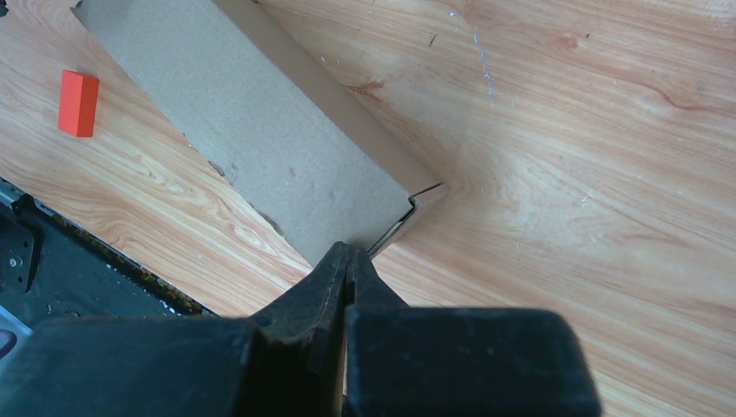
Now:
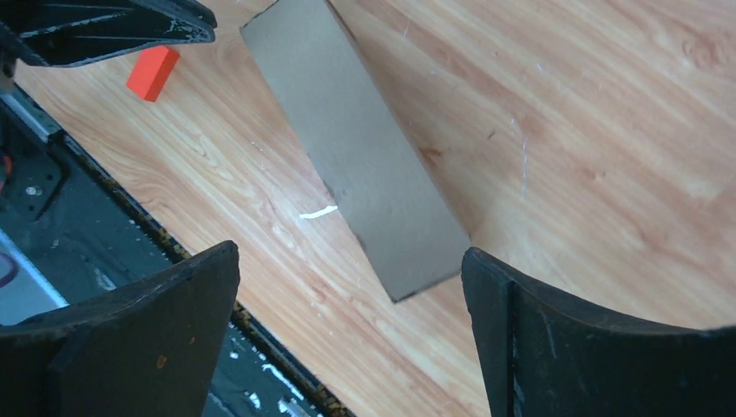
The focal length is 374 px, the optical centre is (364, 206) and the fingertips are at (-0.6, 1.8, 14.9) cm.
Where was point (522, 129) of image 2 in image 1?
[466, 20]
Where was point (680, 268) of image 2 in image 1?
[733, 124]
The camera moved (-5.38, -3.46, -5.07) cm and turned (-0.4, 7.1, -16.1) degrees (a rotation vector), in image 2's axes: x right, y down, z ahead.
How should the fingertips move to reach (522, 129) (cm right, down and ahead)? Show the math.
In image 1: (466, 20)
Lens distortion: small
Corrected for the turn = (466, 20) rotated by (0.4, -7.1, 16.1) degrees = (464, 51)
Parallax in y = 51 − 129 = -78 px
Pixels from centre = 51 − 206 = -155 px
Depth = (focal length × move down − pixels from centre × move ahead) / parallax = (374 × (-3.46) − (-155) × (-5.07)) / (-78) = (-1294.04 − 785.85) / (-78) = -2079.89 / (-78) = 26.7 cm
Right of the camera = (x − centre x) × depth / focal length = (522 − 364) × 26.7 / 374 = 11.3 cm
Down from the camera = (y − centre y) × depth / focal length = (129 − 206) × 26.7 / 374 = -5.5 cm
From the fingertips = (right, down, depth) − fingertips = (11.3, -5.5, 26.7) − (-0.6, 1.8, 14.9) = (11.9, -7.3, 11.8) cm
Would the fingertips close on that exact spot? no
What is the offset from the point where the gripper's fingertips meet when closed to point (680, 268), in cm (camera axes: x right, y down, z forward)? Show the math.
In image 1: (733, 124)
Lens distortion: small
Corrected for the turn = (733, 124) rotated by (0.4, -7.1, 16.1) degrees = (659, 219)
Parallax in y = 219 − 268 = -49 px
Pixels from centre = 219 − 206 = 13 px
Depth = (focal length × move down − pixels from centre × move ahead) / parallax = (374 × (-3.46) − 13 × (-5.07)) / (-49) = (-1294.04 − (-65.91)) / (-49) = -1228.13 / (-49) = 25.1 cm
Right of the camera ≈ 21.5 cm
Down from the camera ≈ 4.2 cm
From the fingertips = (right, down, depth) − fingertips = (21.5, 4.2, 25.1) − (-0.6, 1.8, 14.9) = (22.1, 2.4, 10.2) cm
Would the fingertips close on that exact spot? no
